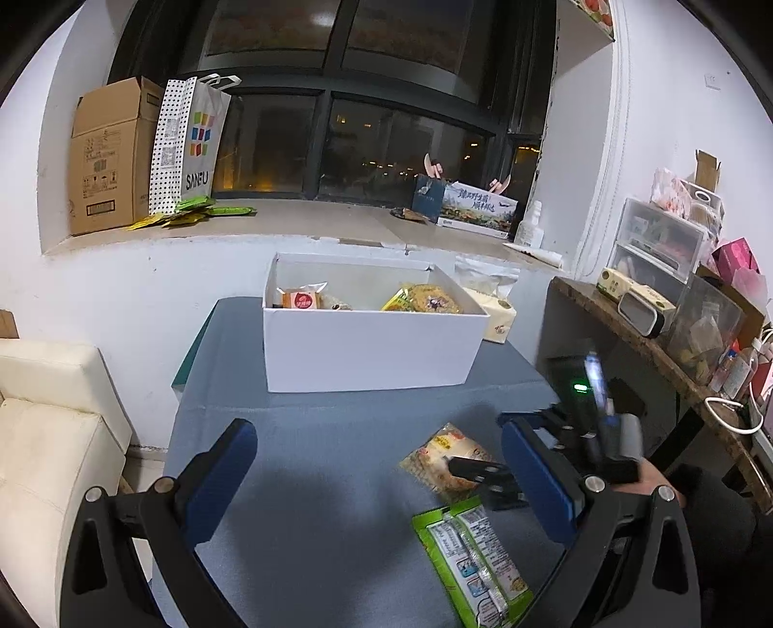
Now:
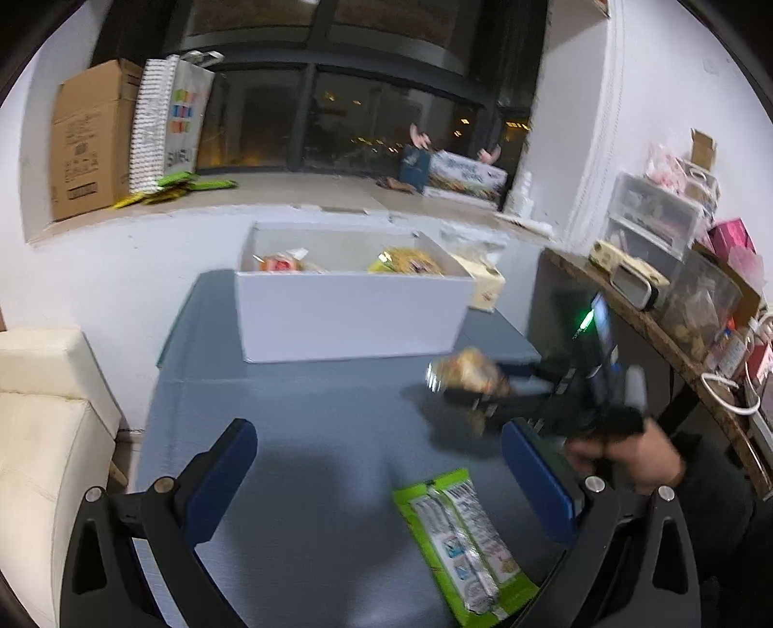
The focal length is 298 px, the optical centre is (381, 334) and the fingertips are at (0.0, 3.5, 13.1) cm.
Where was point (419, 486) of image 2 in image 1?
[435, 511]
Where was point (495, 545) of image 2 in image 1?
[505, 565]
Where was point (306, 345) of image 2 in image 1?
[326, 378]
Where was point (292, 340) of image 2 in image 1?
[314, 373]
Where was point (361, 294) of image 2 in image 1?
[381, 332]
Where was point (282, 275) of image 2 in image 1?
[306, 311]
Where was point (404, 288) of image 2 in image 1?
[420, 325]
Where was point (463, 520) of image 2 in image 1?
[476, 542]
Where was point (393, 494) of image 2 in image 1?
[411, 520]
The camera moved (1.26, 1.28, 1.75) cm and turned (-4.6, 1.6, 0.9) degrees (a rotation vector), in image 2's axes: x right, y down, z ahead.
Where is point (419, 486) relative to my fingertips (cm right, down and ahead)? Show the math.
Same point in image 1: (435, 511)
Lens distortion: too large to triangulate
Depth by eye: about 23.6 cm
Right of the camera: about 3.3 cm
Down from the camera: about 13.3 cm
Offset = (right, down, depth) - fingertips = (3.3, 13.3, 23.6) - (0.0, 3.5, 13.1) = (3.3, 9.8, 10.5) cm
Between the fingers? no
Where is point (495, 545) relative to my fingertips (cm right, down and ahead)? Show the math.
Same point in image 1: (505, 565)
Lens distortion: too large to triangulate
Depth by eye: about 18.8 cm
Right of the camera: about 9.5 cm
Down from the camera: about 17.6 cm
Offset = (right, down, depth) - fingertips = (9.5, 17.6, 18.8) - (0.0, 3.5, 13.1) = (9.5, 14.1, 5.7) cm
Between the fingers? no
